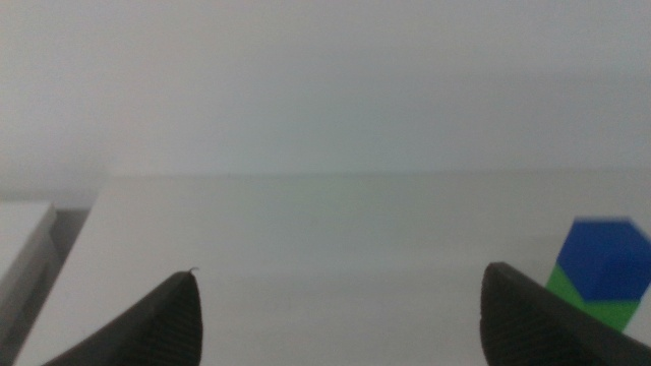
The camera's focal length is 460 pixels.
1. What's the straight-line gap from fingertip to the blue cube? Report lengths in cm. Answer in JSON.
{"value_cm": 32.1}
